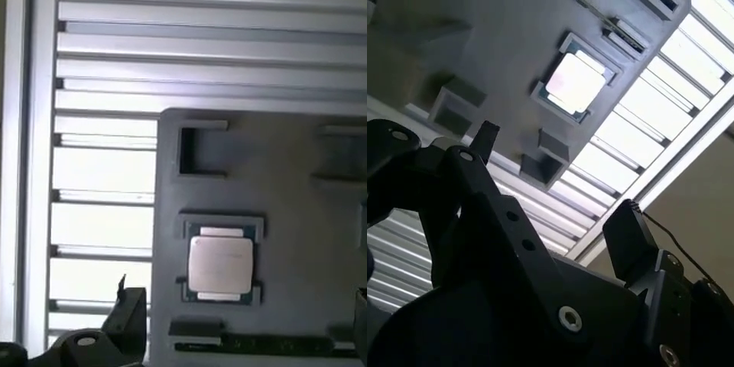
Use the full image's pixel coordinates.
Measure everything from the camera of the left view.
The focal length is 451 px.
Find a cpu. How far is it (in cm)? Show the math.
Pixel: (217, 265)
Edges: (219, 300), (222, 227)
Span in the image = √((222 − 219)² + (300 − 227)²) = 73 px
Physical span ≈ 5.0 cm
Distance from the camera = focal length × physical span / span in the image = 451 × 5.0 / 73 = 30.9 cm
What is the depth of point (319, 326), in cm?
31.5
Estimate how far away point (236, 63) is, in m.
0.315
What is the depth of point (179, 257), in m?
0.311
